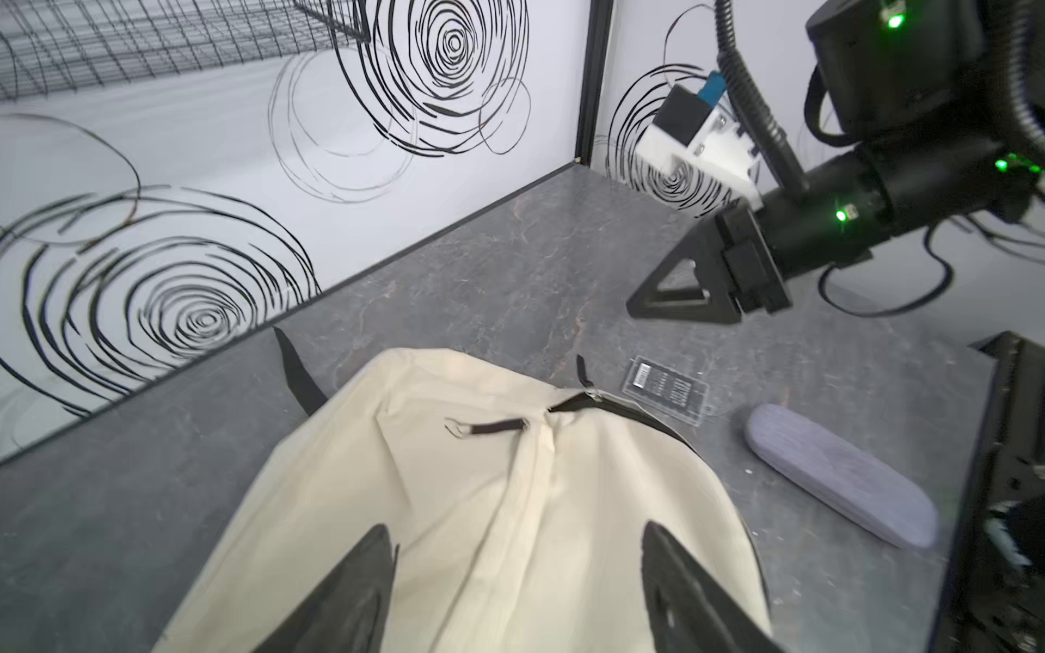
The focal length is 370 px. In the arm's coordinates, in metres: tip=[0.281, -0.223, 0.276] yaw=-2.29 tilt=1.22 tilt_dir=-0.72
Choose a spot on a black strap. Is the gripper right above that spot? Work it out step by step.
Black strap: at (302, 386)
Where the gripper would land: (518, 632)
Offset right in the picture ≈ -0.266 m
Offset up in the picture ≈ 0.232 m
Picture right, in the arm's axes = (cos(yaw), sin(yaw)) = (cos(-2.29), sin(-2.29)) = (-0.659, -0.752)
Picture up, in the arm's axes = (-sin(yaw), cos(yaw)) = (0.752, -0.659)
Move = offset right × picture right + offset up × picture up = -0.266 × (-0.659, -0.752) + 0.232 × (0.752, -0.659) = (0.350, 0.047) m
Goal = tip + move = (0.281, -0.223) + (0.350, 0.047) = (0.631, -0.176) m
Length of the move = √(0.350² + 0.047²) = 0.353 m
Lined up (within 0.02 m)? 0.353 ≥ 0.02, so no
